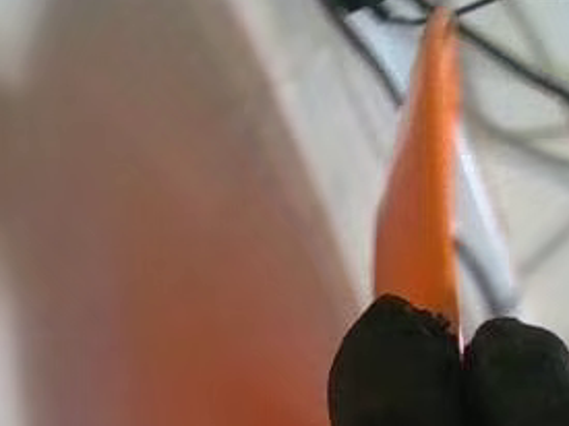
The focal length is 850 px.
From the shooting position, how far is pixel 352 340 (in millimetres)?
90

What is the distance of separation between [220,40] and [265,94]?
34 millimetres

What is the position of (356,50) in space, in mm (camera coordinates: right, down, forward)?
(40, -86, 460)

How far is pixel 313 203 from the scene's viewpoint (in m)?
0.32

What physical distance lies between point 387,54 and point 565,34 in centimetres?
10.8

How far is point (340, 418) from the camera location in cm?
7.5

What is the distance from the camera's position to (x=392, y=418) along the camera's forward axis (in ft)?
0.23

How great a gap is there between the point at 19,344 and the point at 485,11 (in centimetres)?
39.0

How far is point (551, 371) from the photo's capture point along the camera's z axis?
0.08m

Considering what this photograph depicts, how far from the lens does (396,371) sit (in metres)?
0.08

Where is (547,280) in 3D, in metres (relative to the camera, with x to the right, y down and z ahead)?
(0.184, 0.047, 0.566)

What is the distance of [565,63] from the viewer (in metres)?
0.50

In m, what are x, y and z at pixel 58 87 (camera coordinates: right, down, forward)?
(-0.047, -0.026, 0.186)

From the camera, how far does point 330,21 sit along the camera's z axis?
434mm

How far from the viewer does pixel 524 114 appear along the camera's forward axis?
20.38 inches
